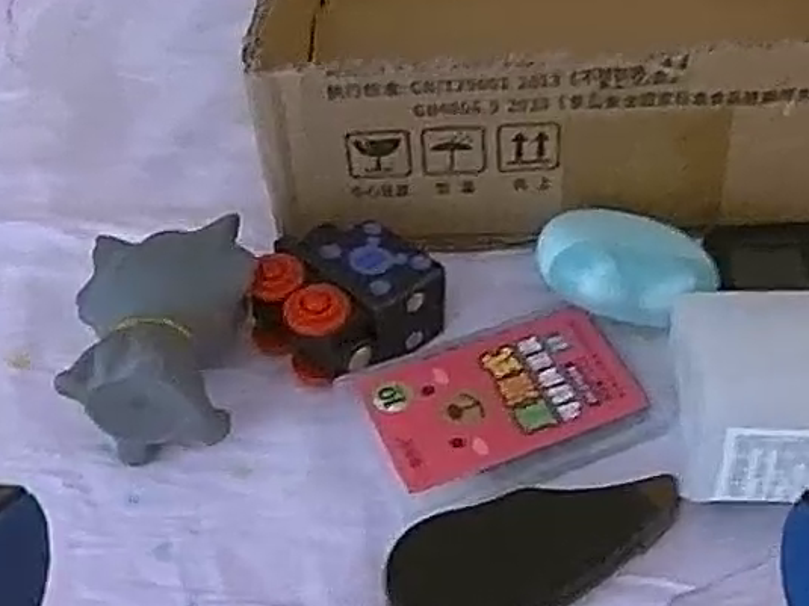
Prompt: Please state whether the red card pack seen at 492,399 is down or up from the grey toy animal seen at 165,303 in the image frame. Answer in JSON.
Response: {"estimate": "down"}

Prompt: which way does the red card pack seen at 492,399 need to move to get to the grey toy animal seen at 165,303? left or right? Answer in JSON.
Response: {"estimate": "left"}

